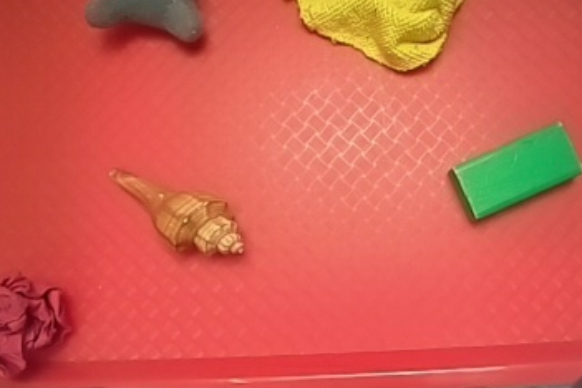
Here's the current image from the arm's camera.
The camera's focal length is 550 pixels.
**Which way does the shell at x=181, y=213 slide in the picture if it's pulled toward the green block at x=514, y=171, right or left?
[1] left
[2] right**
2

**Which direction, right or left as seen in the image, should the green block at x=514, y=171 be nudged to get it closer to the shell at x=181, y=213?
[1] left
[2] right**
1

